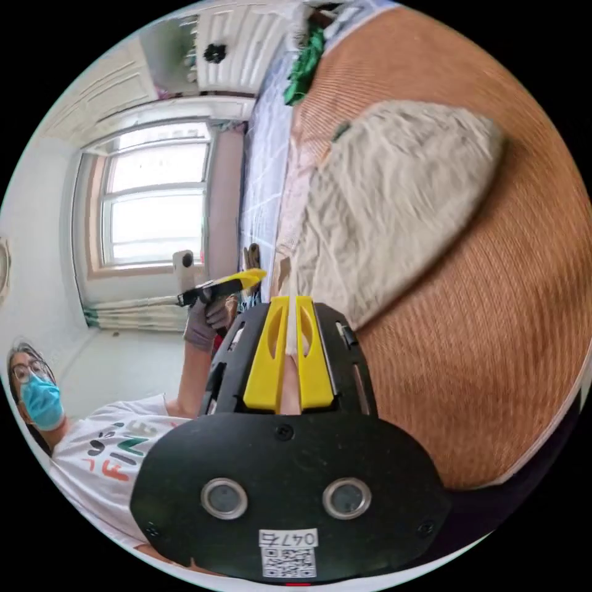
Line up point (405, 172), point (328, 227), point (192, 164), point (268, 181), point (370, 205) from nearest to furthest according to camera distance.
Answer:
point (405, 172) < point (370, 205) < point (328, 227) < point (268, 181) < point (192, 164)

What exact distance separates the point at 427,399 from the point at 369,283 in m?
0.170

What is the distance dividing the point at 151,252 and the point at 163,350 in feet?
5.605

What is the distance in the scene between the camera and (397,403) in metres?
0.187

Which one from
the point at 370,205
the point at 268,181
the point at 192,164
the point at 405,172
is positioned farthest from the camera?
the point at 192,164

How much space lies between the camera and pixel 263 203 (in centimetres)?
100.8

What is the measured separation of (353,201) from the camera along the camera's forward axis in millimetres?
248

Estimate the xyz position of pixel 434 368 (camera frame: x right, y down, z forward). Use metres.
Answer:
(0.152, 0.074, 0.150)

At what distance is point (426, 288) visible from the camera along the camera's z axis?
0.531 ft

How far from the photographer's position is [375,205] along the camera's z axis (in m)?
0.211

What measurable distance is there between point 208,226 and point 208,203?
32.1cm

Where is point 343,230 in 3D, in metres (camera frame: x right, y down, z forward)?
(0.080, -0.123, 0.281)

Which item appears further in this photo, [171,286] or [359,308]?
[171,286]

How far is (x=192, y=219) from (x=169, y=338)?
195.2cm

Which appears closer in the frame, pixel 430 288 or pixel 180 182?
pixel 430 288

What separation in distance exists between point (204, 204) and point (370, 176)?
2.637 m

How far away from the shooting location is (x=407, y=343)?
0.612ft

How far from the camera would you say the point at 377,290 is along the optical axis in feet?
0.737

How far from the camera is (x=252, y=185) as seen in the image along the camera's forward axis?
140.8cm

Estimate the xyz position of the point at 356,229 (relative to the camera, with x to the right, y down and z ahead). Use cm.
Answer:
(9.3, -11.6, 25.3)

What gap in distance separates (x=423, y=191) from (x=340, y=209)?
0.524 ft

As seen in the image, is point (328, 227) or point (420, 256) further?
point (328, 227)

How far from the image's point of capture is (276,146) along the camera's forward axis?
71.0 centimetres
